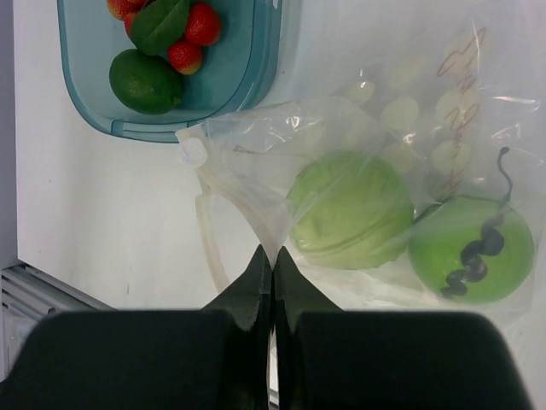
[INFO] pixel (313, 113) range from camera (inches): 13.0
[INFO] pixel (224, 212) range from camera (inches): 15.6
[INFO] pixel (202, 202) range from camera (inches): 15.8
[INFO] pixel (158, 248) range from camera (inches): 17.8
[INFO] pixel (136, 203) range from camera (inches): 18.0
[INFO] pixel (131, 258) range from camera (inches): 18.8
